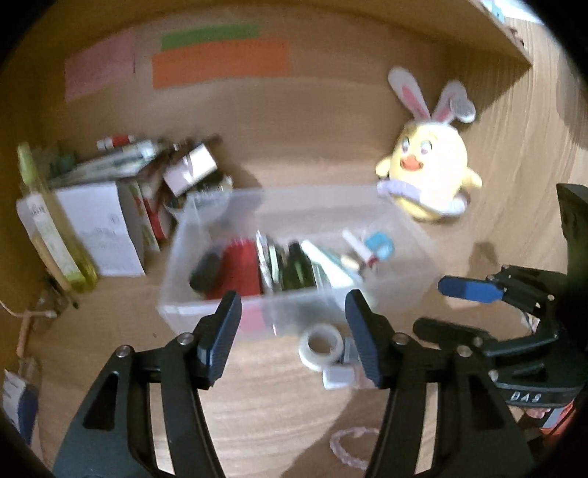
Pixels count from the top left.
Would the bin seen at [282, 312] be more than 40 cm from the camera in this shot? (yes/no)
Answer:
no
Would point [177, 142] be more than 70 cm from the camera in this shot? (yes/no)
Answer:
no
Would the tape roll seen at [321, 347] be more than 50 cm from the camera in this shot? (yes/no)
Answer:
no
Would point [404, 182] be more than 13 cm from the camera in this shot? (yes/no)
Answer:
yes
